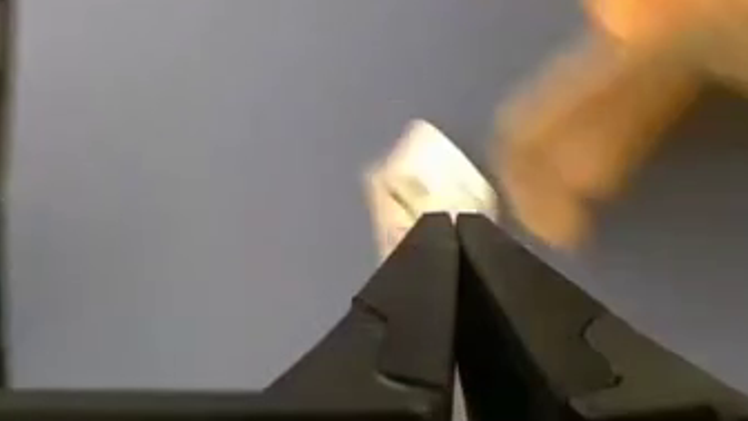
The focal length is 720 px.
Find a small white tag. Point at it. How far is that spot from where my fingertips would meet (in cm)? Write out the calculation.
Where the fingertips would meet: pixel (459, 237), depth ≈ 10.9 cm
Small white tag: pixel (424, 179), depth ≈ 18.2 cm
Ahead = object depth - fingertip depth = 18.2 - 10.9 = 7.3 cm
Right of the fingertips ≈ -0.2 cm
Down from the fingertips ≈ -0.2 cm
Distance = √(ahead² + right² + down²) = √(7.3² + (-0.2)² + (-0.2)²) = 7.3 cm
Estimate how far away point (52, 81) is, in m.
0.240
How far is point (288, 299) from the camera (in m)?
0.182
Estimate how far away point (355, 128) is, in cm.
20.1
